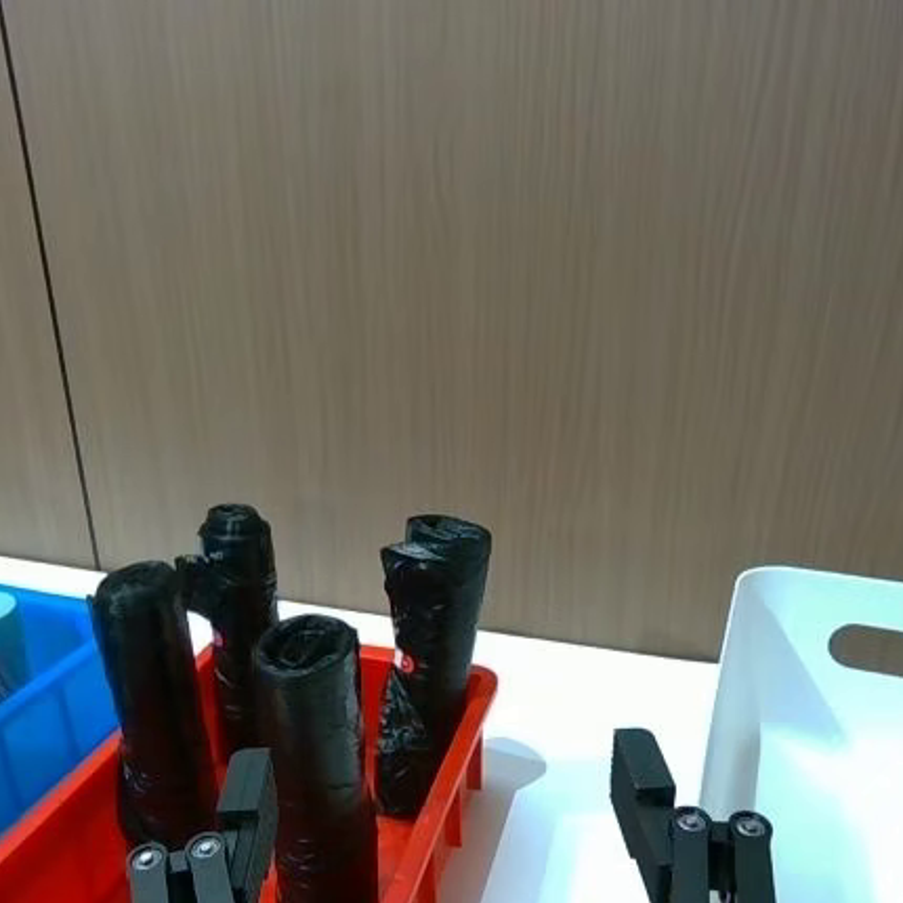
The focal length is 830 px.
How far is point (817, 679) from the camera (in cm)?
50.4
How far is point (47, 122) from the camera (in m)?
0.63
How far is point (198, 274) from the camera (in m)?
0.63
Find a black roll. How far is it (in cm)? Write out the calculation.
Position in the image: (164, 796)
Opposite edges: (119, 710), (198, 699)
Apparent size = sqrt((198 - 119)**2 + (710 - 699)**2) = 80 px
True size ~ 3.6 cm
Depth = focal length * true size / apparent size = 830 * 3.6 / 80 = 37.4 cm
